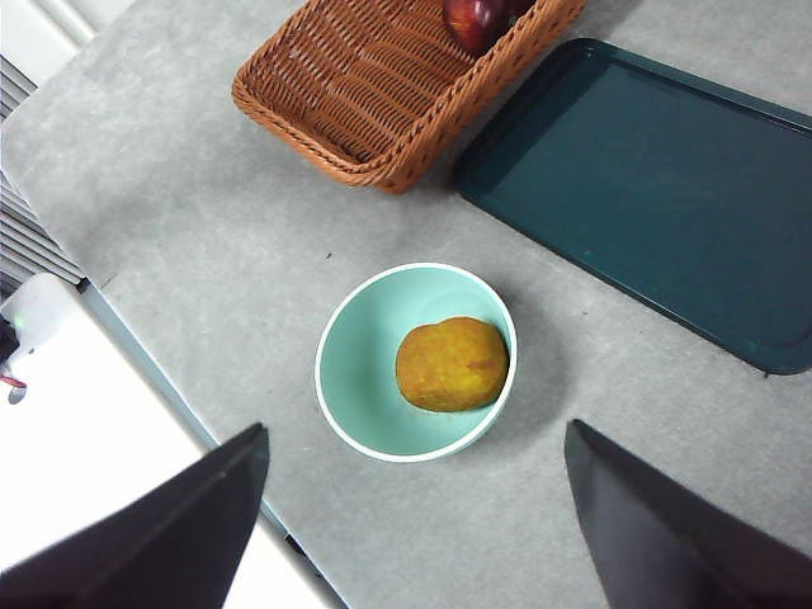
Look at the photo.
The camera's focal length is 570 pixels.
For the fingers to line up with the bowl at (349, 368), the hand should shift 1.7 inches to the left.
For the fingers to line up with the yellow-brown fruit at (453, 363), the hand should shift 0.8 inches to the right.
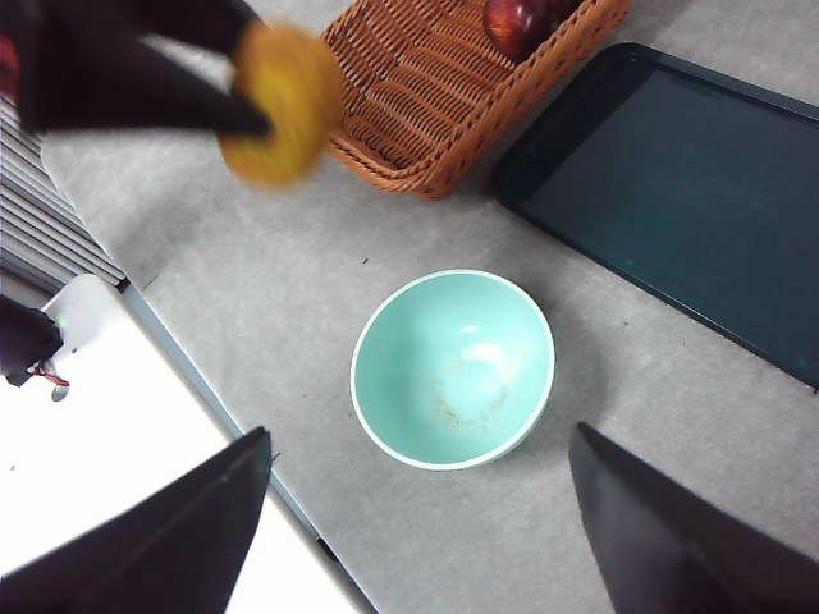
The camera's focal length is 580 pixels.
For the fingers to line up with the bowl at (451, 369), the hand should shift 0.8 inches to the right.
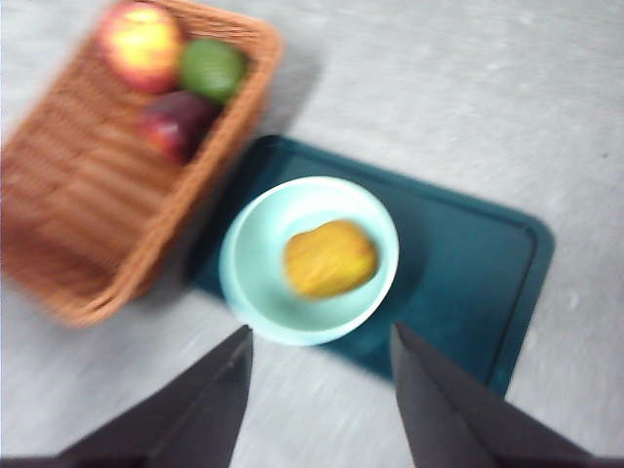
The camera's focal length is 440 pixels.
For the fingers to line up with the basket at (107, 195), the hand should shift 7.8 inches to the left.
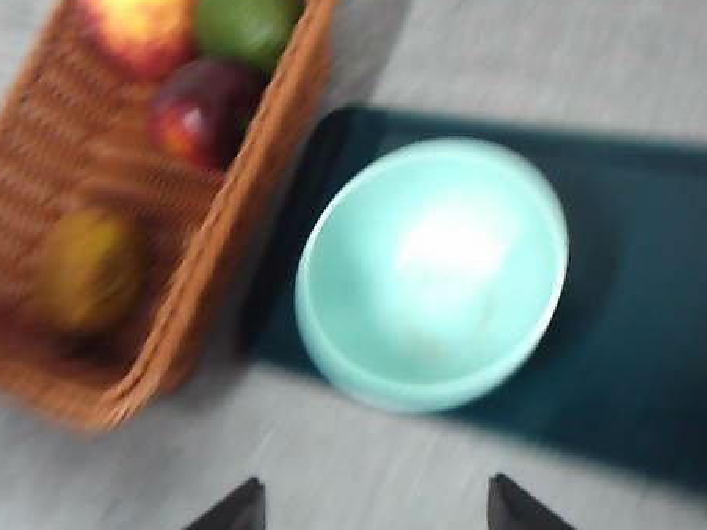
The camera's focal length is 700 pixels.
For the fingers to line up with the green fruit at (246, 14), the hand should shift 2.8 inches to the left.
